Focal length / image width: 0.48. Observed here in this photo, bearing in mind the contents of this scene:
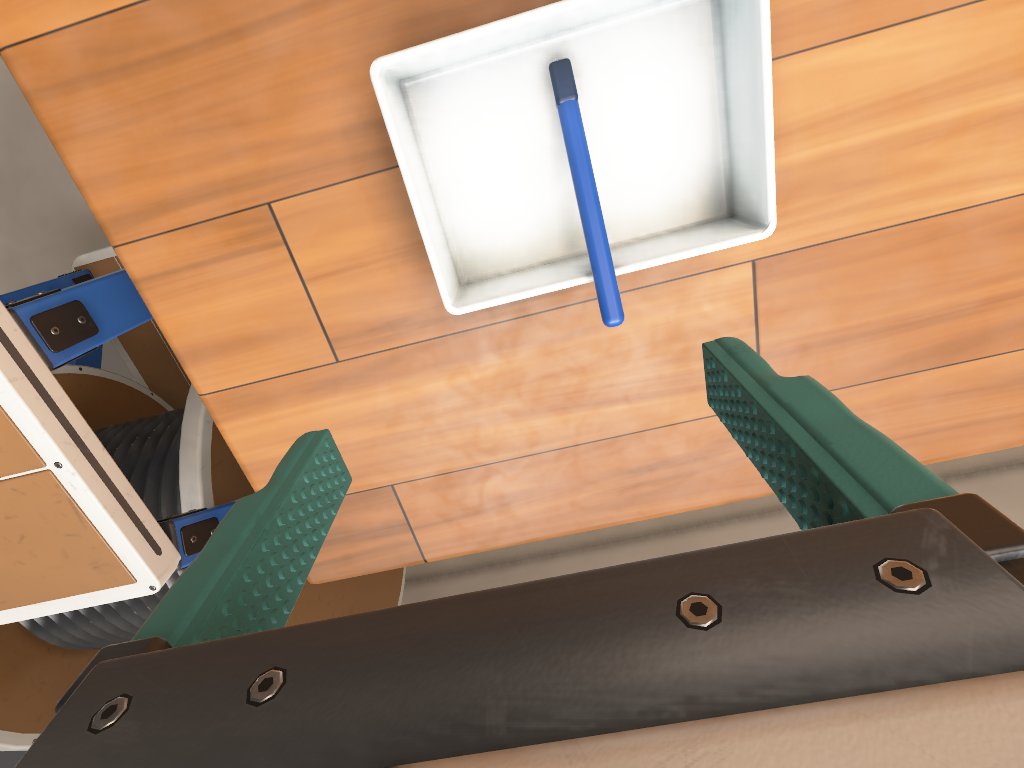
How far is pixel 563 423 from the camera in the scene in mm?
418

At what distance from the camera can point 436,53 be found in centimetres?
26.2

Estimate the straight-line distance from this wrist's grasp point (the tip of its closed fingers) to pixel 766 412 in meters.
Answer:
0.069

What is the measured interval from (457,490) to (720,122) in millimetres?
337

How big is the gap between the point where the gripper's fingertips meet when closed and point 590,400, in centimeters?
26.4

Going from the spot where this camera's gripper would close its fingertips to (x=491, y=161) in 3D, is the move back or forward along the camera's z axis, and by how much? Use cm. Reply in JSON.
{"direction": "forward", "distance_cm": 17.6}

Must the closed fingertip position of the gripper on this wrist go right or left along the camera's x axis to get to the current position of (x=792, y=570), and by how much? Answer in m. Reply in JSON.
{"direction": "right", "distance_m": 0.030}

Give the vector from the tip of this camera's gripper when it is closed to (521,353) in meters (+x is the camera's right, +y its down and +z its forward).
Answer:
(0.006, -0.033, 0.239)

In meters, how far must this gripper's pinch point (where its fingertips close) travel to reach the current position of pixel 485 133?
0.238

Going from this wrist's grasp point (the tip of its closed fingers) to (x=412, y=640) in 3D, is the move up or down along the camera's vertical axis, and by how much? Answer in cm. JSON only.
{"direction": "down", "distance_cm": 2.1}

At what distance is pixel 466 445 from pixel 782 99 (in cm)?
32.7

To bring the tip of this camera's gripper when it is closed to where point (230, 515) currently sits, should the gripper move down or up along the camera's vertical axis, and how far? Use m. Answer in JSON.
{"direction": "down", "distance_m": 0.022}

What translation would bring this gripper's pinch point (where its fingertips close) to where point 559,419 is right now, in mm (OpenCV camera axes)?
(38, 20, 264)

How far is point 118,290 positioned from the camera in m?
0.412

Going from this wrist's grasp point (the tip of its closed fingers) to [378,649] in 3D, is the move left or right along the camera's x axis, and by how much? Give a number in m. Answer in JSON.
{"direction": "left", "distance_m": 0.017}

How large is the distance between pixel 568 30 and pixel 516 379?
22.9 cm

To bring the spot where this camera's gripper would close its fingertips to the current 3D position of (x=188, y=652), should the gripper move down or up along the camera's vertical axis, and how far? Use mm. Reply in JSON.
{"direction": "down", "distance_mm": 26}

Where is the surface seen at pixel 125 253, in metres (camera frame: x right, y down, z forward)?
(-0.271, -0.092, 0.359)

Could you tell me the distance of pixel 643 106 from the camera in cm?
31.5

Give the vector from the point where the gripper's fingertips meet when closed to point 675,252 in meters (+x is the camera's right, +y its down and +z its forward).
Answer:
(0.095, -0.087, 0.148)
